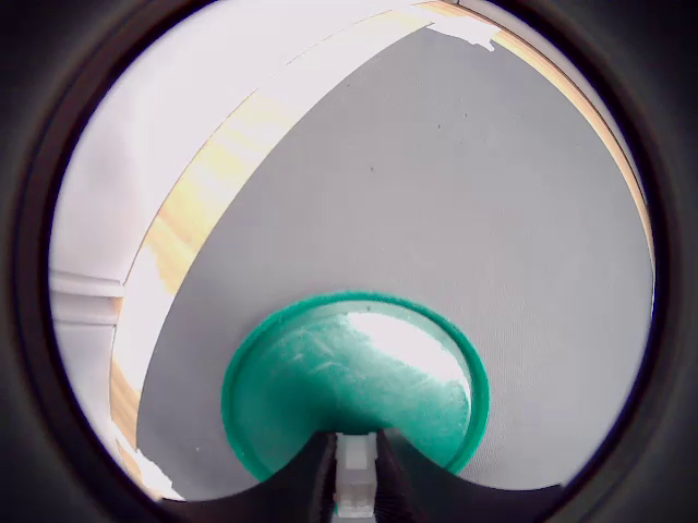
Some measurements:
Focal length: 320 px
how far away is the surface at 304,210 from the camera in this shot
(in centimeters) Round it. Approximately 10 centimeters.
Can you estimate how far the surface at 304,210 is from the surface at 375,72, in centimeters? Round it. ~7 centimeters
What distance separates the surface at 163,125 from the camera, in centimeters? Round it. It's roughly 7 centimeters from the lens.
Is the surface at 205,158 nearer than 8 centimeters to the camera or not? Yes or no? no
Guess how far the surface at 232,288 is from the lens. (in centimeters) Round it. Somewhere near 9 centimeters.
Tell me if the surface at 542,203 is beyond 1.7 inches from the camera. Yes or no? yes
